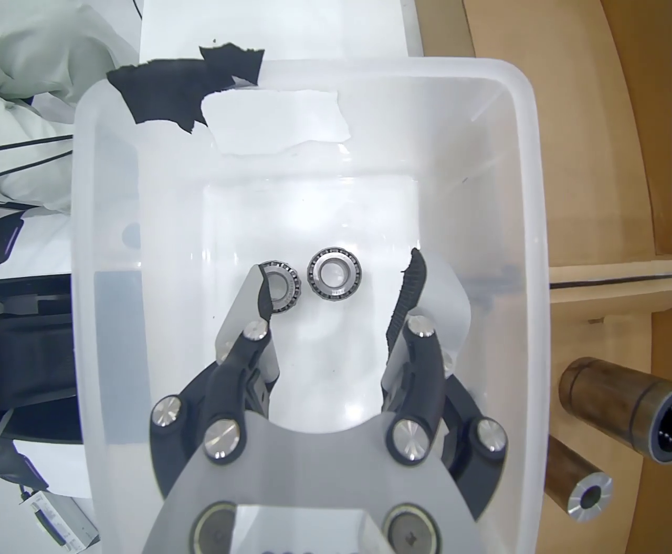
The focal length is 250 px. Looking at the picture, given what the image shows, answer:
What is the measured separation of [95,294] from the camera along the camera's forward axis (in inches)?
3.90

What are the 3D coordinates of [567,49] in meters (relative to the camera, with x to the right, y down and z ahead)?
(0.212, -0.190, 0.189)

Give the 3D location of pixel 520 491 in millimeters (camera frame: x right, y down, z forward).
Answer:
(84, 98, 97)

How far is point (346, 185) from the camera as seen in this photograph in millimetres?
193

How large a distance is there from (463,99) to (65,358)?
2.262ft

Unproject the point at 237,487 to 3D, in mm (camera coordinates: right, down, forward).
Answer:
(-19, 47, 50)

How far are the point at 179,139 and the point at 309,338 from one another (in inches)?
5.99

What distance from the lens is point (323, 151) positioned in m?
0.162

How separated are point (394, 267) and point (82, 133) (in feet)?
0.619

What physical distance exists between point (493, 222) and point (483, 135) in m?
0.044

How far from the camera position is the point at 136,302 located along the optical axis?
0.192m

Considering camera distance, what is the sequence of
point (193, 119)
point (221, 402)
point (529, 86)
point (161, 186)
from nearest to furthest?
point (221, 402)
point (529, 86)
point (193, 119)
point (161, 186)

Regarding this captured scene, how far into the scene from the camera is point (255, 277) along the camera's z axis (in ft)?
0.366

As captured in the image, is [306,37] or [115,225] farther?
[306,37]

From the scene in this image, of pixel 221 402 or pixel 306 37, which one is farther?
pixel 306 37

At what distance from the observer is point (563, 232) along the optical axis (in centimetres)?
18.4

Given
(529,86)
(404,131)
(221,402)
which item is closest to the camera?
(221,402)

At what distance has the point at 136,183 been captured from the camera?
5.17 inches

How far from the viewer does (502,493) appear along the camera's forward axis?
0.352ft

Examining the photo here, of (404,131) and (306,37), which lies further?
(306,37)

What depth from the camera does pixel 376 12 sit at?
196 mm

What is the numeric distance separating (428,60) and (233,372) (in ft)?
0.462

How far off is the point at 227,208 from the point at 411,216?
0.465ft
